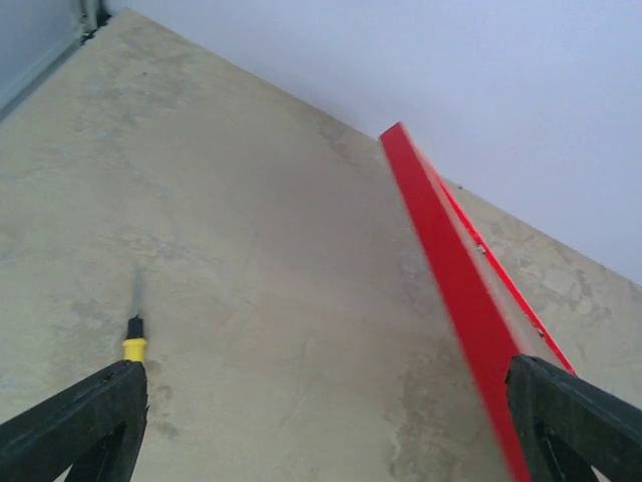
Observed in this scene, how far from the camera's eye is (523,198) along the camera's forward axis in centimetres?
58.2

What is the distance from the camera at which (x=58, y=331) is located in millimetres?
328

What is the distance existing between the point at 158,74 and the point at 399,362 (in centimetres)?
44.5

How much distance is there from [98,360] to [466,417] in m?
0.38

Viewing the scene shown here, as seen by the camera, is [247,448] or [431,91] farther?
[431,91]

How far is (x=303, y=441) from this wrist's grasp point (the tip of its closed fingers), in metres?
0.31

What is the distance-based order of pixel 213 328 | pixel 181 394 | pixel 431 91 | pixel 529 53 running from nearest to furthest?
pixel 181 394 → pixel 213 328 → pixel 529 53 → pixel 431 91

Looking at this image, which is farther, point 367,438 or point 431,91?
point 431,91

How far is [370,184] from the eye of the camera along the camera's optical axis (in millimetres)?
531

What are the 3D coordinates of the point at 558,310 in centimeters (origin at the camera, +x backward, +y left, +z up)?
(-56.9, -34.5, -10.0)

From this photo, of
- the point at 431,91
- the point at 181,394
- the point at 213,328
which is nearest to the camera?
the point at 181,394

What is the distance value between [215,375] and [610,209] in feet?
1.87

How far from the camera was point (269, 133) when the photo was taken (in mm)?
502

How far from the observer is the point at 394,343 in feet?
1.46

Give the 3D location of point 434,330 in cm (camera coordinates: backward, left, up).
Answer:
(-47.2, -13.6, -10.7)

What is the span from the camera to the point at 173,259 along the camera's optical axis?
0.39 m

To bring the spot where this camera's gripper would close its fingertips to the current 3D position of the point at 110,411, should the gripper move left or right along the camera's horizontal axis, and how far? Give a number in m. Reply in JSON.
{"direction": "left", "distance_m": 0.045}

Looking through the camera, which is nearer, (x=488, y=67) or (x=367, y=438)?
(x=367, y=438)

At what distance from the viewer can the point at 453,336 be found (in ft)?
1.58

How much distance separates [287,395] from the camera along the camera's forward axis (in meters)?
0.38

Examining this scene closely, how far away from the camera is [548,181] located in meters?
0.54

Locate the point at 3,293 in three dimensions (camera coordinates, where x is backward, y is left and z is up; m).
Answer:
(-0.324, 0.267, -0.043)

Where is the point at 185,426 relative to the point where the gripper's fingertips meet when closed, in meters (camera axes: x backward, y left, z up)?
(-0.239, 0.119, -0.124)

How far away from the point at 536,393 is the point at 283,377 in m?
0.33

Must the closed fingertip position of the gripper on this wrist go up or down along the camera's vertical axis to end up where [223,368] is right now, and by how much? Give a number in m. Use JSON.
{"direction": "down", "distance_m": 0.084}

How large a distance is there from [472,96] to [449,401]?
0.36 meters

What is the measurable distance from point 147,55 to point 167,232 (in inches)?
9.52
